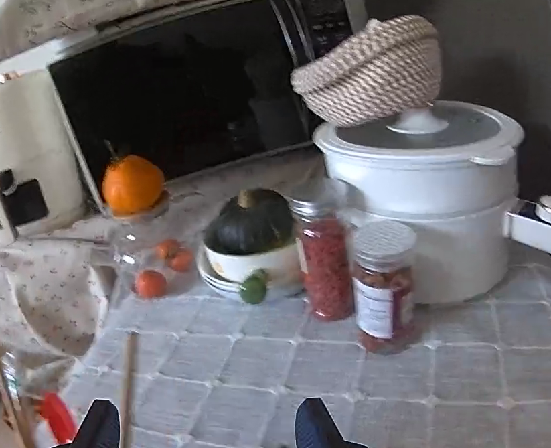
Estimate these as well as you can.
Looking at point (456, 351) and point (296, 63), the one further back is point (296, 63).
Along the camera's viewing axis, point (363, 47) is 14.3 inches out.
Point (27, 39) has a depth from the camera of 16.9 inches.
The camera is separated from point (381, 140) by 16.1 inches.
The scene depth at point (274, 238) is 19.0 inches.
The camera sees point (483, 134) at a depth of 15.0 inches.
Point (363, 47) and point (456, 351) sit about 11.8 inches from each other.
